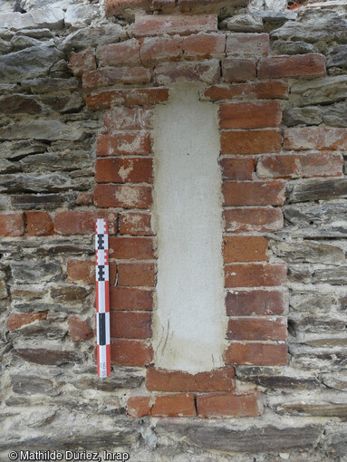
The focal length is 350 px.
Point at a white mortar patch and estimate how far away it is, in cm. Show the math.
Location: (187, 234)
Edges: (187, 84), (193, 372)
Size in the image = sqrt((193 - 187)**2 + (372 - 84)**2) = 288 px
Physical size ~ 92.2 cm
Depth = focal length * physical size / size in the image = 350 * 92.2 / 288 = 112.0 cm
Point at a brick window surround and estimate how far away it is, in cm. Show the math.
Location: (243, 192)
Edges: (192, 4), (203, 417)
Size in the image = sqrt((203 - 192)**2 + (417 - 4)**2) = 413 px
Physical size ~ 130.4 cm
Depth = focal length * physical size / size in the image = 350 * 130.4 / 413 = 110.5 cm
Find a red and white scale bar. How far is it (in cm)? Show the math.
Location: (102, 296)
Edges: (101, 218), (104, 376)
Size in the image = sqrt((104 - 101)**2 + (376 - 218)**2) = 158 px
Physical size ~ 49.2 cm
Depth = focal length * physical size / size in the image = 350 * 49.2 / 158 = 109.0 cm
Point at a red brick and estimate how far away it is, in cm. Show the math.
Location: (190, 380)
Edges: (146, 380), (234, 380)
Size in the image = 234 - 146 = 88 px
Physical size ~ 28.1 cm
Depth = focal length * physical size / size in the image = 350 * 28.1 / 88 = 111.8 cm
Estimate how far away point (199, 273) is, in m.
1.123
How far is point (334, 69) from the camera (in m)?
1.116
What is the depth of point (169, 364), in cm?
113.7
